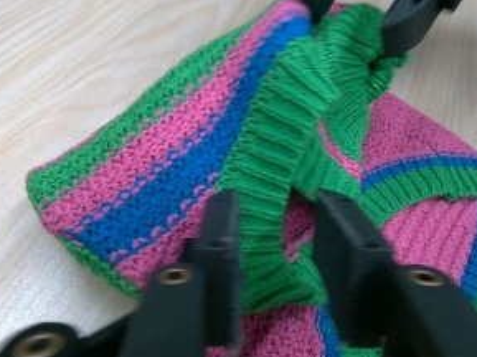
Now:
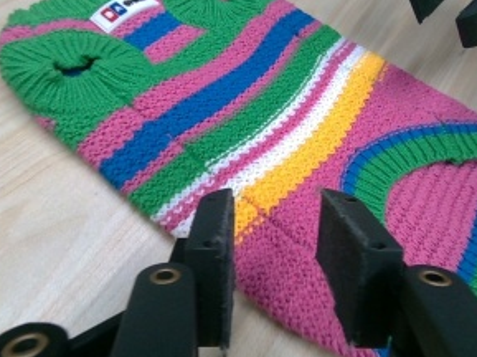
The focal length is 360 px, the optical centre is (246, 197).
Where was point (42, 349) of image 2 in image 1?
on the gripper
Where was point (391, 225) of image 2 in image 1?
hidden
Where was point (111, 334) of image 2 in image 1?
on the gripper
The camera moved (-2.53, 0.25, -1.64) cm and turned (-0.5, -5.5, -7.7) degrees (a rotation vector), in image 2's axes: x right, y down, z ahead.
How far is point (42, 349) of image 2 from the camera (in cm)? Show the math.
Same point in image 1: it moves with the camera, so can't triangulate
Estimated depth ≈ 5.5 cm
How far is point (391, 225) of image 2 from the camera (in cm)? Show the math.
Same point in image 1: hidden, so can't triangulate
Estimated depth ≈ 16.0 cm
